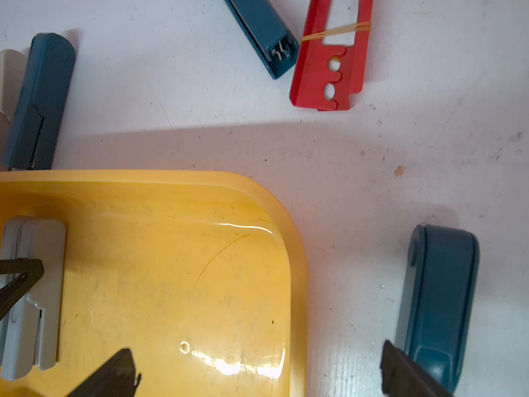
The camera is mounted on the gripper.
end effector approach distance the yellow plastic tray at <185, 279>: 11.5 centimeters.
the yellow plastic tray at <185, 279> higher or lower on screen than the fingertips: Higher.
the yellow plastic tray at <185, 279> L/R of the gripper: Left.
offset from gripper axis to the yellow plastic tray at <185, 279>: Left by 7.0 centimeters and down by 5.8 centimeters.
